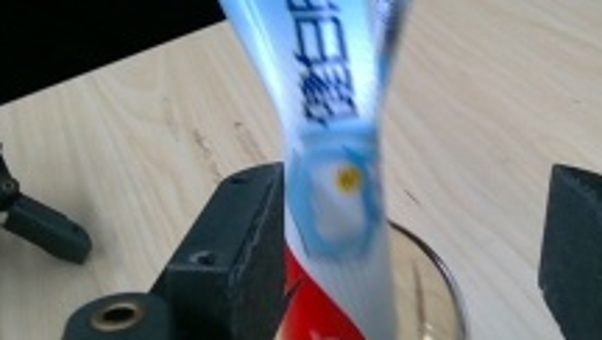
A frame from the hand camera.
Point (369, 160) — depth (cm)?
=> 12.3 cm.
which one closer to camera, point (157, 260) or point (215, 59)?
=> Pretty sure it's point (157, 260).
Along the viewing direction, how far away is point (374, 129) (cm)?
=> 12.3 cm from the camera.
